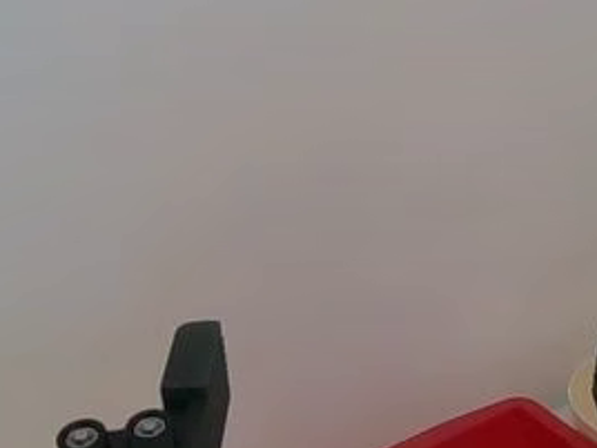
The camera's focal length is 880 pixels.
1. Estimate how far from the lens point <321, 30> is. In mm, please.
492 mm
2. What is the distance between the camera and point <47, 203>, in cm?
45.8 cm
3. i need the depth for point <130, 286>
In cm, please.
48.0 cm
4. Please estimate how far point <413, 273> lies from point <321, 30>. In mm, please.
158 mm
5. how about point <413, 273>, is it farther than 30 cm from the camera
yes
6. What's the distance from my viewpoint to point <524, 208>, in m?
0.564 m
